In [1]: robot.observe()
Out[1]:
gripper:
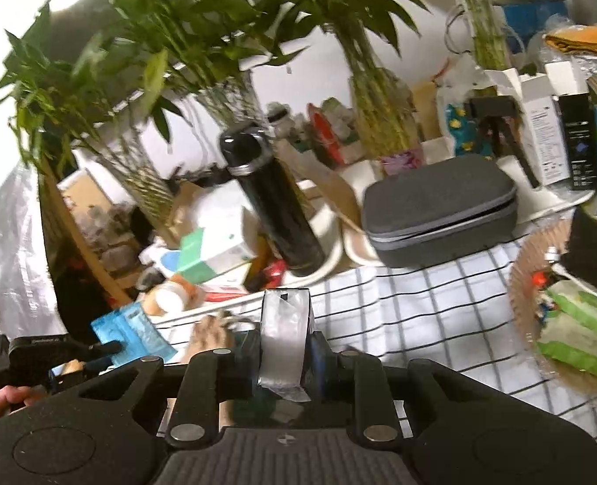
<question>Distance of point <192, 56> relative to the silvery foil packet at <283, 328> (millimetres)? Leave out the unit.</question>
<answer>443</answer>
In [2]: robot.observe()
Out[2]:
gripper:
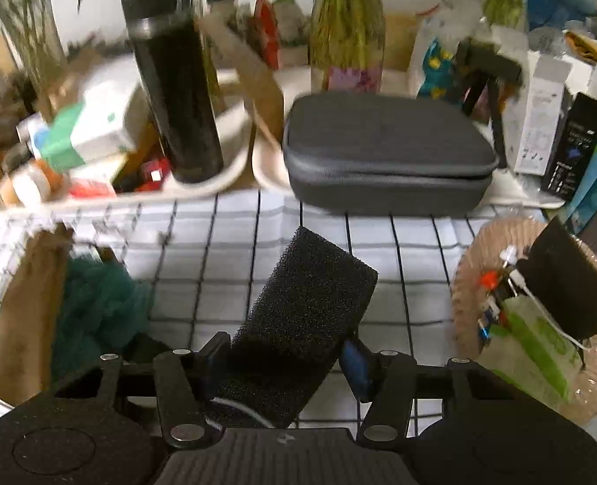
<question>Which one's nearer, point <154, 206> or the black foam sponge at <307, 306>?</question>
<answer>black foam sponge at <307, 306></answer>
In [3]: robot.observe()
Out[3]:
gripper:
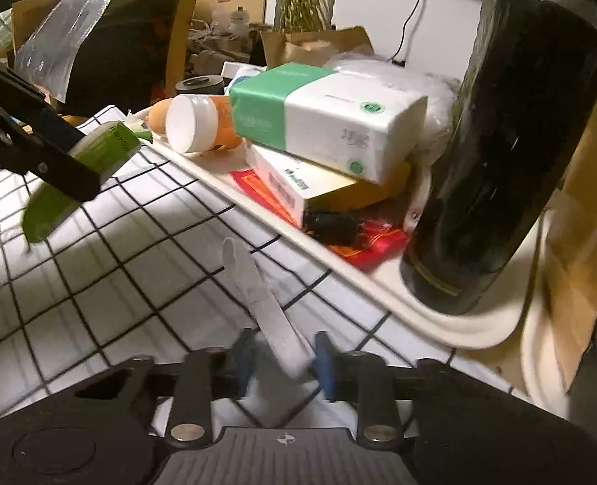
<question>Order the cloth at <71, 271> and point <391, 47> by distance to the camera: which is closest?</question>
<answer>cloth at <71, 271></answer>
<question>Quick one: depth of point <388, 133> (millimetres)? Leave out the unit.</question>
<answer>184</answer>
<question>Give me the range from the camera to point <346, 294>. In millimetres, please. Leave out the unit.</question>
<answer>197</answer>
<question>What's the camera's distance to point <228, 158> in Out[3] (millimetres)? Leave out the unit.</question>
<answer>288</answer>
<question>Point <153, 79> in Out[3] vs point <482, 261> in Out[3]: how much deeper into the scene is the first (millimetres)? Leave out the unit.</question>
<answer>378</answer>
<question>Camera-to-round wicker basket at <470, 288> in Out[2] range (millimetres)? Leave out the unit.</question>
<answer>265</answer>
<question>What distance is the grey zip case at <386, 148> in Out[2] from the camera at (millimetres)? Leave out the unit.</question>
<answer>277</answer>
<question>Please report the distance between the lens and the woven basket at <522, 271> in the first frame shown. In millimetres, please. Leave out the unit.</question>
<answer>317</answer>
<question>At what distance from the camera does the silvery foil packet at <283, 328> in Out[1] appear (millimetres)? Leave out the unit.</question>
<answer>124</answer>
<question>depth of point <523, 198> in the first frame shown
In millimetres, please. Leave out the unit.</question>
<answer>417</answer>
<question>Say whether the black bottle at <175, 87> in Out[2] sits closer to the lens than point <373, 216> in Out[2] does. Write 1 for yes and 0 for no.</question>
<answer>1</answer>
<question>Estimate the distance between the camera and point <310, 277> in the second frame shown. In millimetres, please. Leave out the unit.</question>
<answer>129</answer>
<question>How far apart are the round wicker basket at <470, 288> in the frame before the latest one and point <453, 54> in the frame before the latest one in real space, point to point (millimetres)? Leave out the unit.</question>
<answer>300</answer>
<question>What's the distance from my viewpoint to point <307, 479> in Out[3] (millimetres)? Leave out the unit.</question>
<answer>42</answer>
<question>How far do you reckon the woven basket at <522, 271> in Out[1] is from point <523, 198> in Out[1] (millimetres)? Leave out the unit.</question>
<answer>165</answer>
